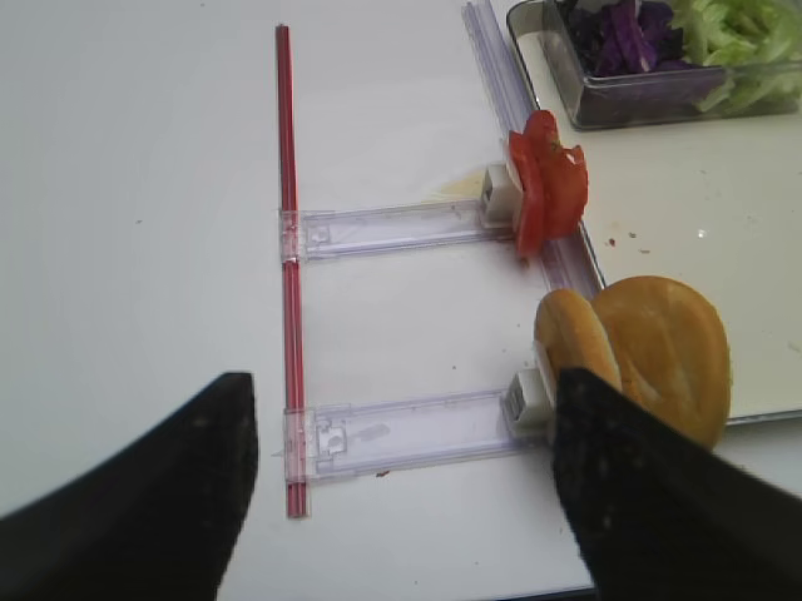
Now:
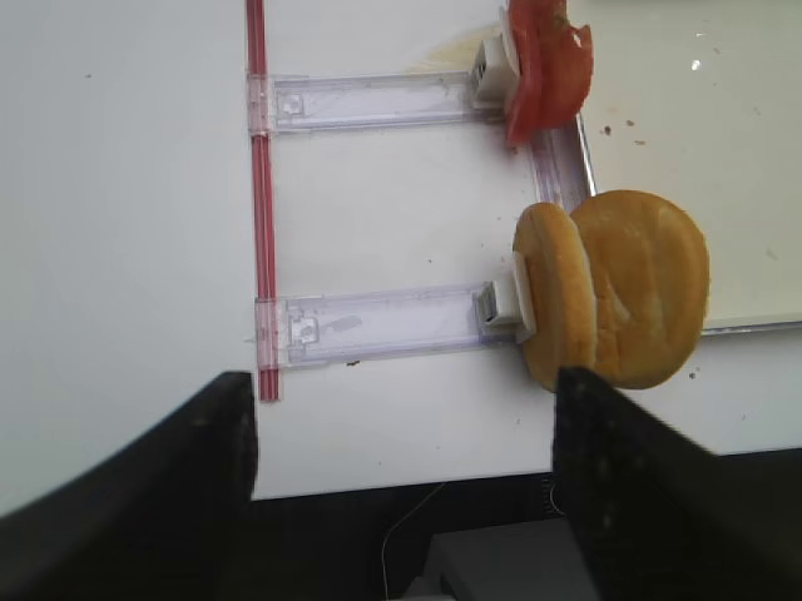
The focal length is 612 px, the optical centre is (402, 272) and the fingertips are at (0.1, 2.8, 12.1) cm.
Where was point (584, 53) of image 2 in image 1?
[578, 167]
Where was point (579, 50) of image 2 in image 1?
[574, 166]
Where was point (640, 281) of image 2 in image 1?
[662, 357]
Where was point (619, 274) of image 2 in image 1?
[641, 356]
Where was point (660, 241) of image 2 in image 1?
[674, 315]
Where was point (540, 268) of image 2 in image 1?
[561, 350]
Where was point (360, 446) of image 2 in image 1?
[391, 563]
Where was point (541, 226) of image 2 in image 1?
[556, 307]
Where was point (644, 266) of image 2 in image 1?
[663, 341]
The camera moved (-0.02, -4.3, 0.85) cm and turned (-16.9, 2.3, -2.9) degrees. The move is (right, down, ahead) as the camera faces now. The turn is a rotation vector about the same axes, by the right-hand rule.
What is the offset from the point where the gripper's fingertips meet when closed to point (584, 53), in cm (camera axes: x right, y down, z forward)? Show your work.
Match in image 1: (578, 167)
Lens distortion: small
Corrected for the turn = (578, 167) rotated by (16.9, -2.3, 2.9) degrees = (578, -23)
Shift in y = -23 − 53 = -76 px
Pixels from centre = -23 − 272 = -295 px
Depth = (focal length × move down − pixels from centre × move ahead) / shift = (612 × (-4.3) − (-295) × 0.85) / (-76) = (-2631.6 − (-250.75)) / (-76) = -2380.85 / (-76) = 31.3 cm
Right of the camera = (x − centre x) × depth / focal length = (584 − 402) × 31.3 / 612 = 9.3 cm
Down from the camera = (y − centre y) × depth / focal length = (53 − 272) × 31.3 / 612 = -11.2 cm
Offset = (right, down, depth) − fingertips = (9.3, -11.2, 31.3) − (0.1, 2.8, 12.1) = (9.2, -14.0, 19.2) cm
Between the fingers? no
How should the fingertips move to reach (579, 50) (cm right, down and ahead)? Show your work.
Match in image 1: (574, 166)
Lens distortion: small
Corrected for the turn = (574, 166) rotated by (16.9, -2.3, 2.9) degrees = (574, -24)
Shift in y = -24 − 50 = -74 px
Pixels from centre = -24 − 272 = -296 px
Depth = (focal length × move down − pixels from centre × move ahead) / shift = (612 × (-4.3) − (-296) × 0.85) / (-74) = (-2631.6 − (-251.6)) / (-74) = -2380 / (-74) = 32.2 cm
Right of the camera ≈ 9.2 cm
Down from the camera ≈ -11.5 cm
Offset = (right, down, depth) − fingertips = (9.2, -11.5, 32.2) − (0.1, 2.8, 12.1) = (9.1, -14.3, 20.1) cm
Between the fingers? no
